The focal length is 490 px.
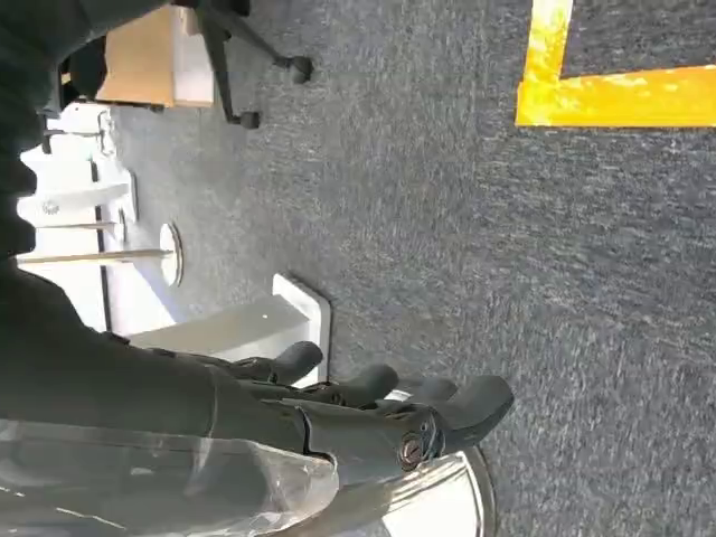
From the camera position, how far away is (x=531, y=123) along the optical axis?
0.666m

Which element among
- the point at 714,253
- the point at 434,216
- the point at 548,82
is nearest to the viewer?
the point at 714,253

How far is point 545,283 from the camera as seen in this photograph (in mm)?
675

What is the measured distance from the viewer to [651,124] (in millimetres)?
540

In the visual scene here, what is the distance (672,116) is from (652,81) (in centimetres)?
4.8

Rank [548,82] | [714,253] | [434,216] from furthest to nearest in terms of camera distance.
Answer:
[434,216], [548,82], [714,253]

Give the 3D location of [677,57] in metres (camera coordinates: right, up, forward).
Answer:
(0.341, 0.225, 0.513)

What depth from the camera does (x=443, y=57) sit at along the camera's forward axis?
2.590ft

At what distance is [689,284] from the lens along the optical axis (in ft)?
1.721

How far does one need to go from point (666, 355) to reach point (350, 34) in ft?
2.687

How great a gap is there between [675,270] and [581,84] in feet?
0.829

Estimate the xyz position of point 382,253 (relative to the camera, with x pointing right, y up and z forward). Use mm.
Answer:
(48, 30, 982)

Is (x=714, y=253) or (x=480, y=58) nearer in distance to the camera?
(x=714, y=253)

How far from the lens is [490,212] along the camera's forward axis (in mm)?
743

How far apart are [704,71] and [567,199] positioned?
0.197 m

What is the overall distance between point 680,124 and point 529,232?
22.5 centimetres

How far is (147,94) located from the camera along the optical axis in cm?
168.4

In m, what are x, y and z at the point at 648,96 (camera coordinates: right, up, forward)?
(0.325, 0.193, 0.540)

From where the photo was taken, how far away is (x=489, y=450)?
0.787 meters

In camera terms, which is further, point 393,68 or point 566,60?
point 393,68

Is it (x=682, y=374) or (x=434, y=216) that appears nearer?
(x=682, y=374)

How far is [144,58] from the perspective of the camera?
1.625 meters

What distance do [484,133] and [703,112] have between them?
0.962 feet
